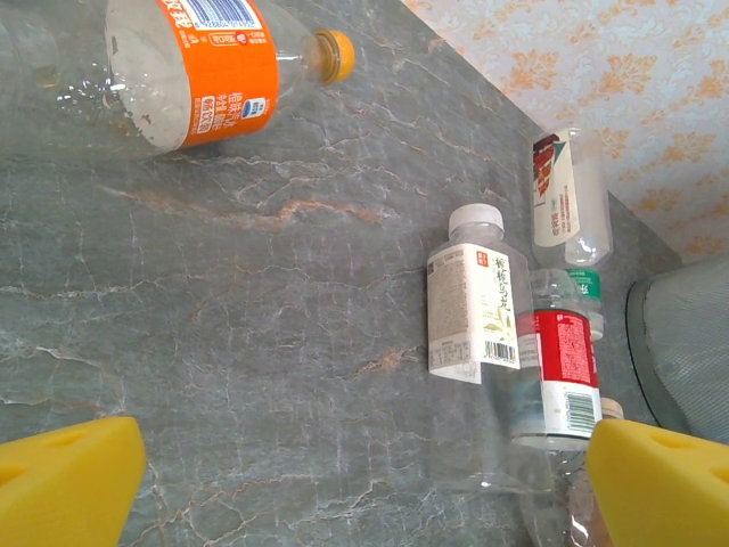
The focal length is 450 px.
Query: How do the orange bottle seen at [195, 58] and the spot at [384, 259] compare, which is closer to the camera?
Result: the orange bottle seen at [195, 58]
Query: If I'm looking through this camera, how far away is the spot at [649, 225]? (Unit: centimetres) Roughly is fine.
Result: roughly 65 cm
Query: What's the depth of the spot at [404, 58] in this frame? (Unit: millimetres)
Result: roughly 398 mm
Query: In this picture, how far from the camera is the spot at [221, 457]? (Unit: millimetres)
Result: roughly 209 mm
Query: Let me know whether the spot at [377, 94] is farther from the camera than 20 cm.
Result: yes
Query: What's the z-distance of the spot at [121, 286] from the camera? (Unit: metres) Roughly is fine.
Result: roughly 0.20 m
